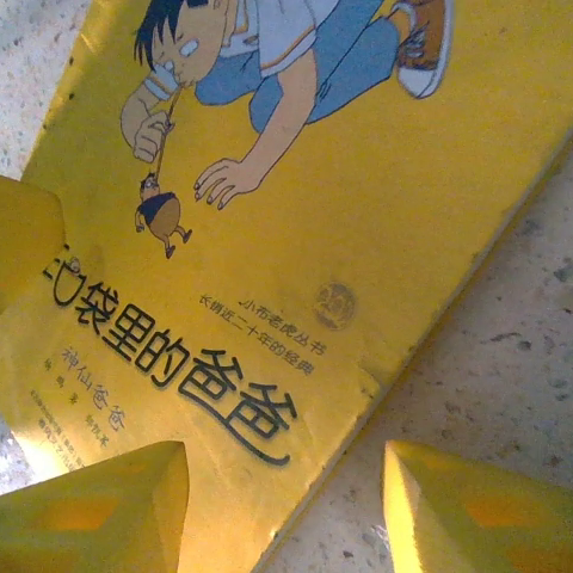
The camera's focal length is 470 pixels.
[request] Please state the horizontal and vertical adjustment that aligns the gripper's axis with the yellow book located at <283, 178>. No need to be exact.
[reply] right 0 in / up 2 in
[request] If the gripper moves 0.84 in in the direction it points, is it still short of the yellow book located at <283, 178>, or not?
[reply] yep
